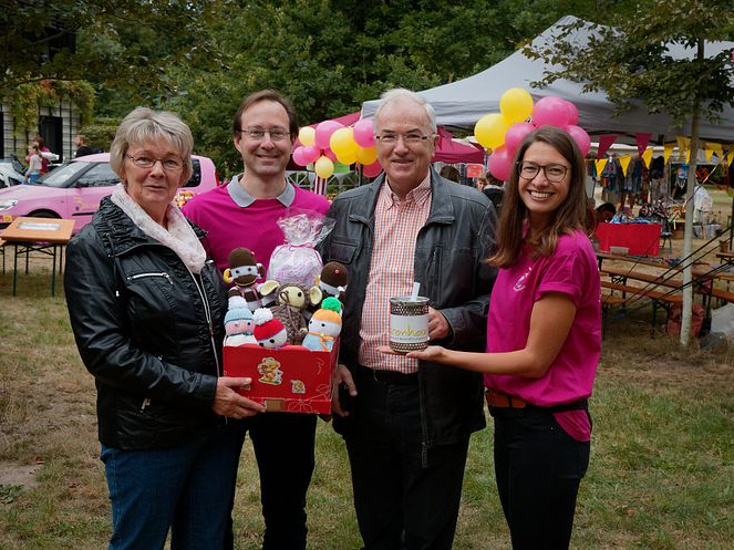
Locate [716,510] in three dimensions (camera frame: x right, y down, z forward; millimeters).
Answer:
(2010, 1355, 4238)

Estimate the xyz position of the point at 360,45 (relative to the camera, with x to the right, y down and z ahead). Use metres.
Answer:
(-0.16, -5.50, 17.85)

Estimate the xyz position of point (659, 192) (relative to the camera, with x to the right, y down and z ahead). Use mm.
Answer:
(8924, -2535, 22550)

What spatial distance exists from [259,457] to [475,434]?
2585 mm

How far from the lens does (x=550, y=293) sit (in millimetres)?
2263

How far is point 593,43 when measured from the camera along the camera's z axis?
8.06 meters

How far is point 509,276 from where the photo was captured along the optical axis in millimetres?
2430

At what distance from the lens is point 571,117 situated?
271 inches

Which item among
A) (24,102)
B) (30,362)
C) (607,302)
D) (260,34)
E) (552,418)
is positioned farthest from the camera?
(24,102)

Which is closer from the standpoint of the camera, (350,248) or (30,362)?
(350,248)

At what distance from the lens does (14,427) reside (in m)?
5.20

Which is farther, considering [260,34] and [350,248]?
[260,34]

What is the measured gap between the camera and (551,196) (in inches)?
91.8

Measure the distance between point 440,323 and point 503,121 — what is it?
199 inches

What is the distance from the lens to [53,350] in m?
7.33

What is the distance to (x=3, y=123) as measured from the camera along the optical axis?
30156 millimetres

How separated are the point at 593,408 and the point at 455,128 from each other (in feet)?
14.3

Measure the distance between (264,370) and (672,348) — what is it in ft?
22.9

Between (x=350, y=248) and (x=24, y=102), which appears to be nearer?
(x=350, y=248)

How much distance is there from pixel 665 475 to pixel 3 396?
188 inches

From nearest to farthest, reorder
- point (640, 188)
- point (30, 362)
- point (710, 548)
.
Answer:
1. point (710, 548)
2. point (30, 362)
3. point (640, 188)

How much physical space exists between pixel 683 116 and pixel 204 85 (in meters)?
13.1

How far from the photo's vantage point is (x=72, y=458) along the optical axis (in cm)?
474
